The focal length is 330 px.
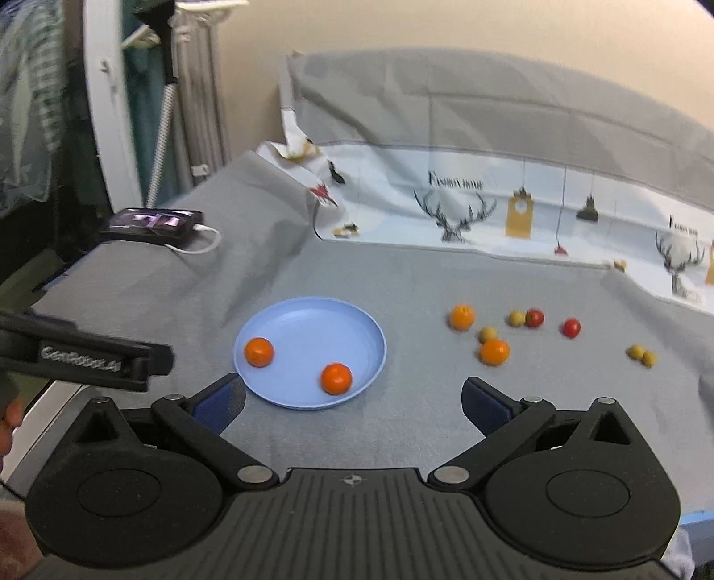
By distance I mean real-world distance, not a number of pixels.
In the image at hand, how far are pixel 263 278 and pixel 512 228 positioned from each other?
0.544 m

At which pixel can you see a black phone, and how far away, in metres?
(152, 223), 0.394 metres

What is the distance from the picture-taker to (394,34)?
0.689 m

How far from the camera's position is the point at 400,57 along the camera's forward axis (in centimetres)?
60.6

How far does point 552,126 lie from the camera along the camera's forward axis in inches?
21.67

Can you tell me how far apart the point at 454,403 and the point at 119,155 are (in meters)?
1.196

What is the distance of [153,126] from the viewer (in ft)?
2.489

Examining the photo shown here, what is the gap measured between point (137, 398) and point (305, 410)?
193mm

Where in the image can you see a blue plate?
[308, 321]

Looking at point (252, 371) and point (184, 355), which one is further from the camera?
point (252, 371)

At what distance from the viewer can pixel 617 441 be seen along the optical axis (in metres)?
0.063

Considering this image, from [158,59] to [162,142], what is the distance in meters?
0.271

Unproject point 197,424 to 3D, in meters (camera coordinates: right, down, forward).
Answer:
(-0.040, 0.031, 0.073)

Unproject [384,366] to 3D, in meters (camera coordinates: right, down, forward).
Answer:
(0.038, 0.088, 0.431)

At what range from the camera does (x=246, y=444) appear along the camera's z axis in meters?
0.332

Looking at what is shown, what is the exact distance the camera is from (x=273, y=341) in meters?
0.450

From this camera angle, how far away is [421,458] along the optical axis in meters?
0.323

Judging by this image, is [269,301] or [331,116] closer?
[269,301]

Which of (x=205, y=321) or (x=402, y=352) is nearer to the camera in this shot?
(x=205, y=321)
